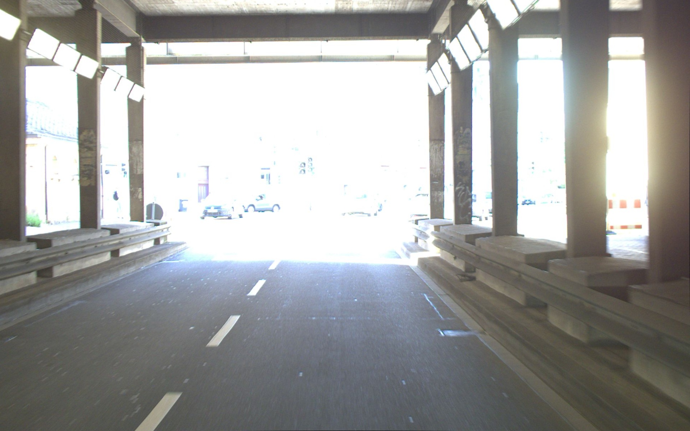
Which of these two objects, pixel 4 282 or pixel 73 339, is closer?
pixel 73 339

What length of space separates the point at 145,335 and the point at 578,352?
5.35m

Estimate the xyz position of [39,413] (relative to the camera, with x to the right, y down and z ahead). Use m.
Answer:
(-2.19, 1.45, 8.91)

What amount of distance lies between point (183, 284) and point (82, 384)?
11.1 meters

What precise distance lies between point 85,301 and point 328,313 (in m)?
4.35

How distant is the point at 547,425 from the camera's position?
834 centimetres

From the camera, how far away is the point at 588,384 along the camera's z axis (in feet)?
29.4

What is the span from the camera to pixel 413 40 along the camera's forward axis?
3268cm

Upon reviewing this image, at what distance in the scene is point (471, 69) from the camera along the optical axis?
25393mm

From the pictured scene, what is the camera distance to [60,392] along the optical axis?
385 inches

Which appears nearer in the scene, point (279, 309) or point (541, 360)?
point (541, 360)

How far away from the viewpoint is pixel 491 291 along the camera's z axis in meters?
17.0

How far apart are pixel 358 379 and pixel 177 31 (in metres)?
23.8

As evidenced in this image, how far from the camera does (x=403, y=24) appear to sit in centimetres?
3285

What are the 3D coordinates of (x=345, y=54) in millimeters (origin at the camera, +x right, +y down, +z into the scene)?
(96, -4867, 38536)

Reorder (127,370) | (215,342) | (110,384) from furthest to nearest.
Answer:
(215,342) → (127,370) → (110,384)

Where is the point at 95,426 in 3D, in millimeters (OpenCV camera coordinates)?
(-1655, 1433, 8231)

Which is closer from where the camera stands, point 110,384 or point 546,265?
point 110,384

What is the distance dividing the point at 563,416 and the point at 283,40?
24.9 metres

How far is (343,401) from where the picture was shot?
9.28 m

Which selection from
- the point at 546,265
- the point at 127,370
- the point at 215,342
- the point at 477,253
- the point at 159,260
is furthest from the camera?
the point at 159,260

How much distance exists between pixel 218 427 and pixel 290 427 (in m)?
0.47

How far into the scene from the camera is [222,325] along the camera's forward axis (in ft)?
47.9
